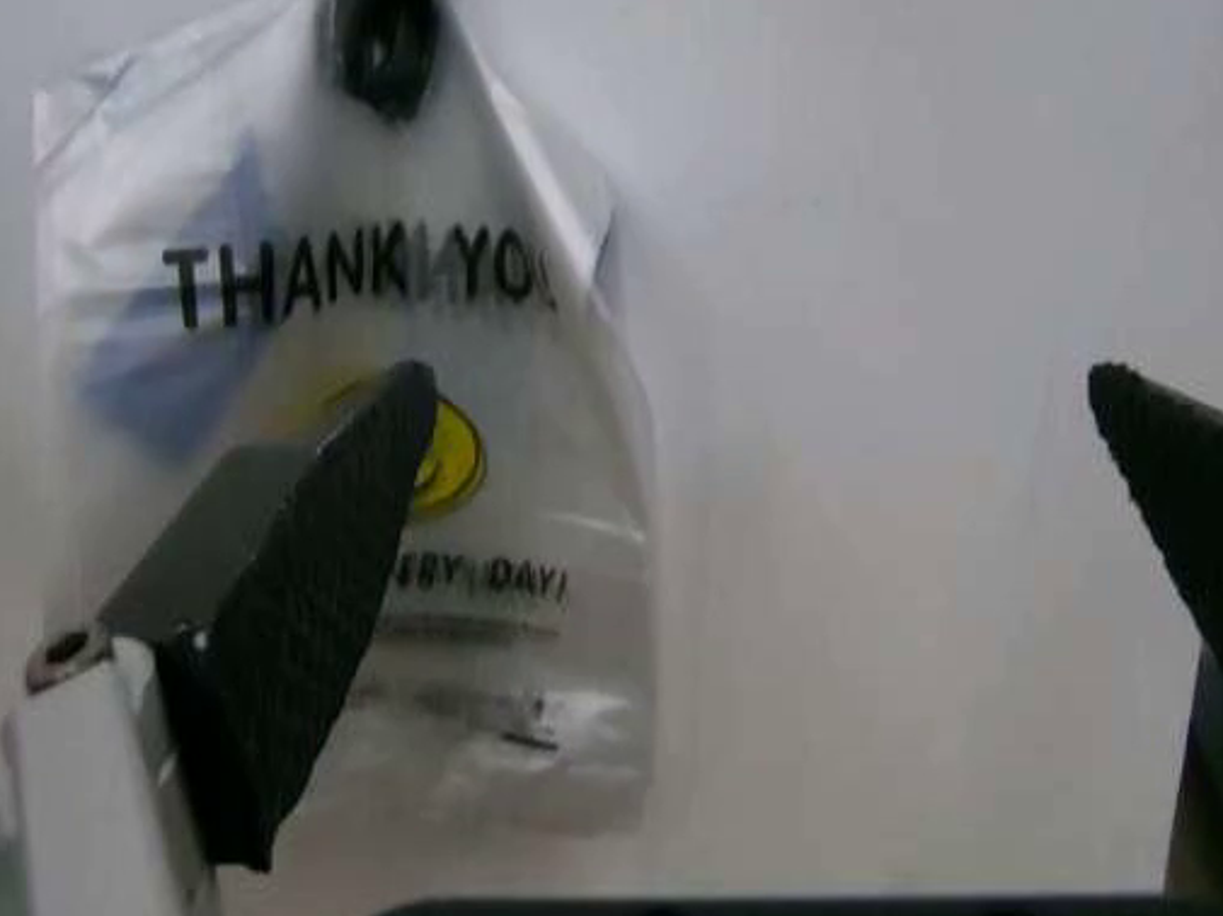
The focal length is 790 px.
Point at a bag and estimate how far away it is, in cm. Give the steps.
Location: (257, 243)
Edge pixels: (50, 405), (636, 386)
Span in pixels = sqrt((636 - 50)^2 + (405 - 386)^2) = 586 px
True span ≈ 26.9 cm
Distance = focal length * true span / span in pixels = 790 * 26.9 / 586 = 36.3 cm
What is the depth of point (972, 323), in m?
0.457
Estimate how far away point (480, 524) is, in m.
0.461
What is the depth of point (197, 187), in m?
0.368
